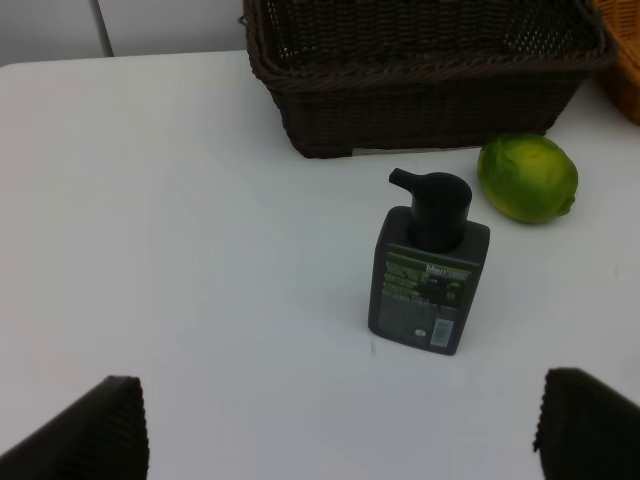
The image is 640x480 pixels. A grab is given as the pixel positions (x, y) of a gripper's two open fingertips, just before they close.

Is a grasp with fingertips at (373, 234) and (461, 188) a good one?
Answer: Yes

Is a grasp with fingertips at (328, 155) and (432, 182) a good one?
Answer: No

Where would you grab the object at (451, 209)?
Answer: [[374, 238], [485, 204]]

